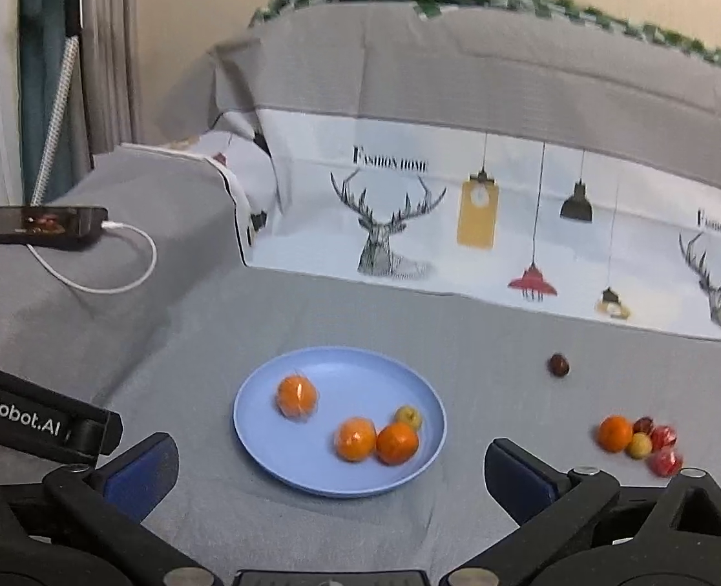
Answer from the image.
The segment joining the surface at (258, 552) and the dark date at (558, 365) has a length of forty centimetres.
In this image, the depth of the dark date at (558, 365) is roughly fifty-four centimetres.
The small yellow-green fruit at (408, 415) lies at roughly forty-four centimetres from the camera.
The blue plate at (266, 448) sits forty-one centimetres from the camera.
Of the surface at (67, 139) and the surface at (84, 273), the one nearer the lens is the surface at (84, 273).
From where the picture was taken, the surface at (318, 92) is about seventy-seven centimetres away.
